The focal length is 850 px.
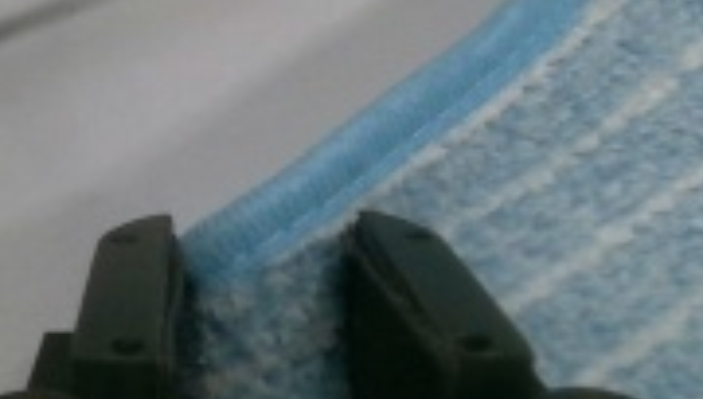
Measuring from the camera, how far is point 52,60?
0.128 meters

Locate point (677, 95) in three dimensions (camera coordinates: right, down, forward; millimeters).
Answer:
(44, -14, 130)

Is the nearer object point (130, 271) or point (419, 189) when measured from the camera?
point (130, 271)

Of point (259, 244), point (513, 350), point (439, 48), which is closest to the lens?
point (513, 350)

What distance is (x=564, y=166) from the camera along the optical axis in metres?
0.117

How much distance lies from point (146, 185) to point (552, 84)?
59 millimetres

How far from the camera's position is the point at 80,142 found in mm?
123

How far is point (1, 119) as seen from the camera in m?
0.120

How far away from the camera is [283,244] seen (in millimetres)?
99

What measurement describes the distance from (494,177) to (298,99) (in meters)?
0.042

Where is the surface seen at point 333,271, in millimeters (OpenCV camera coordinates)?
(-2, 8, 99)

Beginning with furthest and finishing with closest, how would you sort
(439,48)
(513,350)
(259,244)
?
1. (439,48)
2. (259,244)
3. (513,350)

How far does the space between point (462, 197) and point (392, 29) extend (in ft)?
0.184

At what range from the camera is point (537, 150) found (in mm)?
117

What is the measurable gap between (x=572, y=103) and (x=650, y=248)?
0.074 ft

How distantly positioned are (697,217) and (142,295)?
0.075 meters

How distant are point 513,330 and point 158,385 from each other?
32 millimetres

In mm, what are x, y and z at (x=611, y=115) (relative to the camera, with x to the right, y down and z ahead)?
(34, -11, 124)

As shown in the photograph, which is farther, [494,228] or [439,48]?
[439,48]

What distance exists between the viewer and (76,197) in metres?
0.119

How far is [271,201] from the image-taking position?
0.099 meters

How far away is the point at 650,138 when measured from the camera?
0.124m

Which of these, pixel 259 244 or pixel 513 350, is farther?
pixel 259 244
